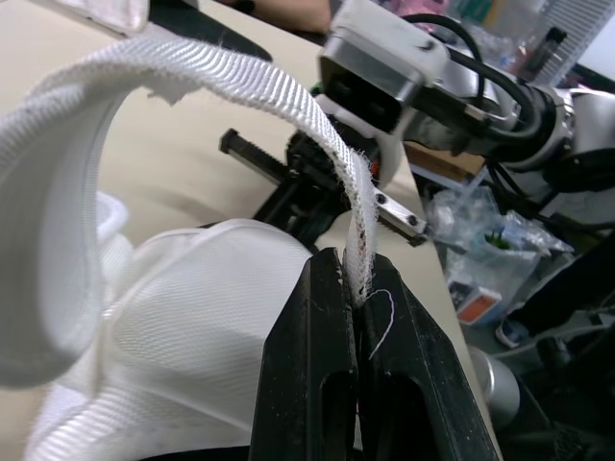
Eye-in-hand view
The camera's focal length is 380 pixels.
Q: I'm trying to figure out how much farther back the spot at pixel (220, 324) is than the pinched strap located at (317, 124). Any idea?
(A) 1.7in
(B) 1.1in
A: A
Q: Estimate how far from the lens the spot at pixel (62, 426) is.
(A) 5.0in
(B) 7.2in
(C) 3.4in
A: C
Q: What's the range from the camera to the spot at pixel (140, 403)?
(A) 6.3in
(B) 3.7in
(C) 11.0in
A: B
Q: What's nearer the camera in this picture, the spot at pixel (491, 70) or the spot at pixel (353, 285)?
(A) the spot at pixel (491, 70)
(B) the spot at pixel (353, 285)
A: B
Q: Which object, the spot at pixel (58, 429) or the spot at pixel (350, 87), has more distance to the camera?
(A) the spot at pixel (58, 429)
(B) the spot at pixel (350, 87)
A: B
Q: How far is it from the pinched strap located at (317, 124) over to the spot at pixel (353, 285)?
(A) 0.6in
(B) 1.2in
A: B
